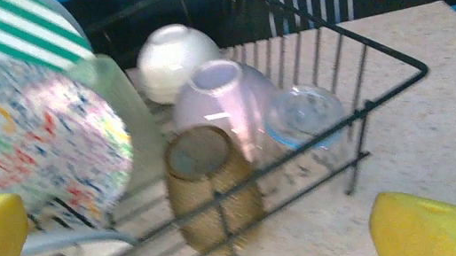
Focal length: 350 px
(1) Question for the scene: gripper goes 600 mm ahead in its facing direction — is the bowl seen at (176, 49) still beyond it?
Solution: no
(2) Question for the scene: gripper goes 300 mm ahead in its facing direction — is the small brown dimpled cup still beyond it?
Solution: no
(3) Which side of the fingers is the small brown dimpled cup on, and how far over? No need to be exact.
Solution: Just about 7 mm right.
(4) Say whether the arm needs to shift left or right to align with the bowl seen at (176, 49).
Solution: Left, no doubt.
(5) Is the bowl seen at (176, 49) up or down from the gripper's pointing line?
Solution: Shift down.
